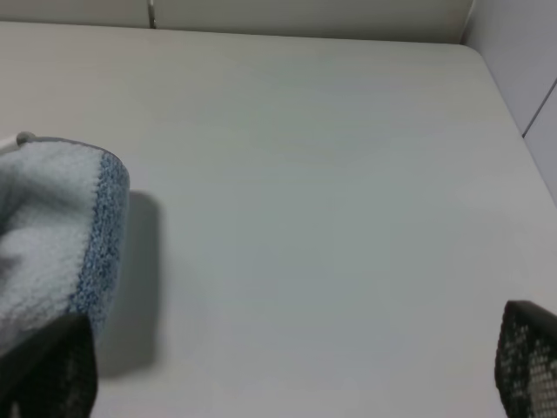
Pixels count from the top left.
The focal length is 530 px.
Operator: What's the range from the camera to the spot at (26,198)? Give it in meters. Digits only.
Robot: 0.393
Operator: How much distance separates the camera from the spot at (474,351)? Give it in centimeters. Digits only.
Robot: 41.1
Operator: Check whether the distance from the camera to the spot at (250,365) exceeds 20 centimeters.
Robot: yes
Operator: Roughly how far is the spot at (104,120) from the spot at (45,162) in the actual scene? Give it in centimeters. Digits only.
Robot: 14.8
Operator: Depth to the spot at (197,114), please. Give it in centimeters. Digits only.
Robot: 56.3
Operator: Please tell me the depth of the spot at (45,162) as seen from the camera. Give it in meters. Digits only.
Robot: 0.406
